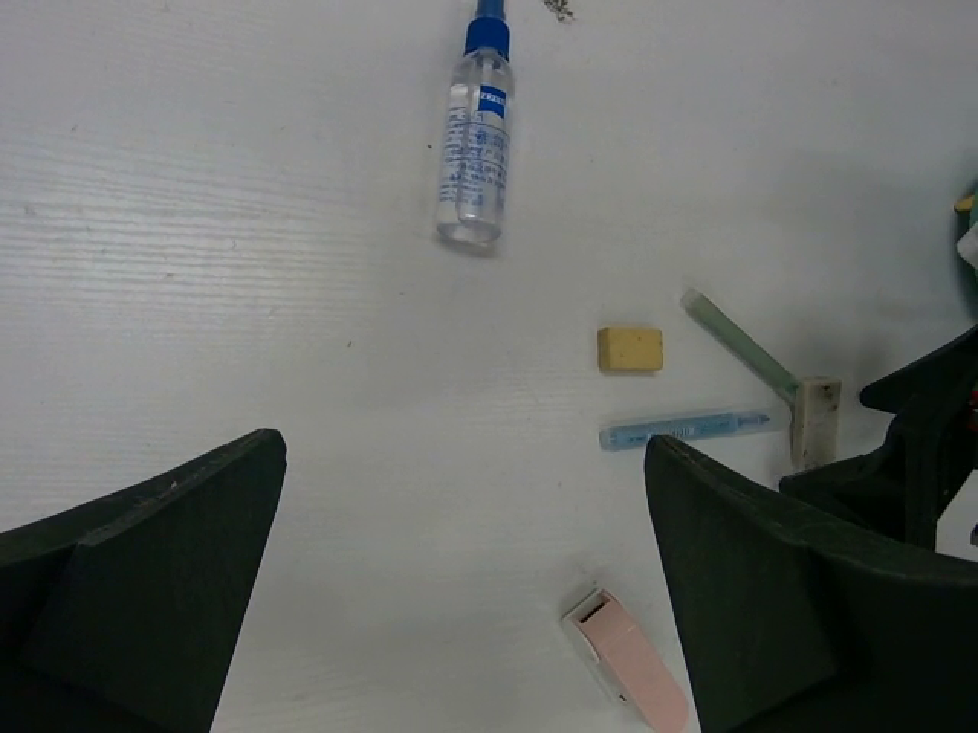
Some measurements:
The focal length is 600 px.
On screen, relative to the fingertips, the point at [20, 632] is lower.
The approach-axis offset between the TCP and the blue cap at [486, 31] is 23.4 centimetres.
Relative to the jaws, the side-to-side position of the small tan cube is 8.0 centimetres to the right.
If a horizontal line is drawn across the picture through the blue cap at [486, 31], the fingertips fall below it.
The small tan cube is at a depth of 31.2 centimetres.
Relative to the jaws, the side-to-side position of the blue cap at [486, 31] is 0.6 centimetres to the right.
